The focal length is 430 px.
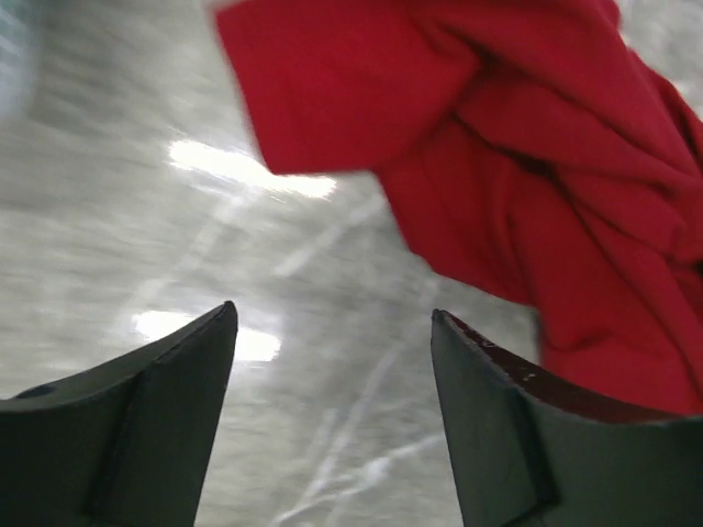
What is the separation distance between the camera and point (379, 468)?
25.7 cm

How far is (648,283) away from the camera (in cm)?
20.5

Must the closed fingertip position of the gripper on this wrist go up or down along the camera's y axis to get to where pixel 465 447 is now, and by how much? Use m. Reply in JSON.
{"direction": "down", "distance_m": 0.026}

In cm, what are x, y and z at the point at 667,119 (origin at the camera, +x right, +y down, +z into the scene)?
(13.6, -6.3, 18.3)

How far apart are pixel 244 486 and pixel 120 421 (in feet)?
0.686

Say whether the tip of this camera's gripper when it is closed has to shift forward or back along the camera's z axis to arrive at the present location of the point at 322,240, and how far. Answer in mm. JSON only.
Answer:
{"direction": "forward", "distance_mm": 89}

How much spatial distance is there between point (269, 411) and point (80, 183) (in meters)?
0.164

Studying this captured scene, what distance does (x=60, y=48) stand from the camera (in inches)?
8.73

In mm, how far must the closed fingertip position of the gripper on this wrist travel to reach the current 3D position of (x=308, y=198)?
104

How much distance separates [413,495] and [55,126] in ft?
0.958

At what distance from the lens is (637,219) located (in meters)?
0.193

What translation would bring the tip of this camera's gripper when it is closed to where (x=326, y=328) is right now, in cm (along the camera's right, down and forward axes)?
(-0.7, 1.8, 9.6)

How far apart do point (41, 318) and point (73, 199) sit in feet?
0.231

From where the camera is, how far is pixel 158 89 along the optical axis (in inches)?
8.90

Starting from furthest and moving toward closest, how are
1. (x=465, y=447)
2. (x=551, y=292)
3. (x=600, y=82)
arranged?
(x=551, y=292) → (x=600, y=82) → (x=465, y=447)

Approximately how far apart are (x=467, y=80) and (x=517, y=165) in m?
0.052

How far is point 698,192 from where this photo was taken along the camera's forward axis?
0.192 metres

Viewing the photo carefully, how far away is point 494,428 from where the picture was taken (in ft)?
0.270

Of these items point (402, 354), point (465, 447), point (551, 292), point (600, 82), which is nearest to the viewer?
point (465, 447)

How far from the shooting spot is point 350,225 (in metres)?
0.238

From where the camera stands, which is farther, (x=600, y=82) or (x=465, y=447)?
(x=600, y=82)

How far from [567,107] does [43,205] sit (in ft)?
0.870

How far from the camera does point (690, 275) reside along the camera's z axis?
0.229 m

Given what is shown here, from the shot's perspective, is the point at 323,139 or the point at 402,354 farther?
the point at 402,354

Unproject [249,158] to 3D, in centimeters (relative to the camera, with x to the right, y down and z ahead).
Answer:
(-5.4, -5.8, 23.2)

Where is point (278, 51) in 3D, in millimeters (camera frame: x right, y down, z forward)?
(-37, -111, 220)
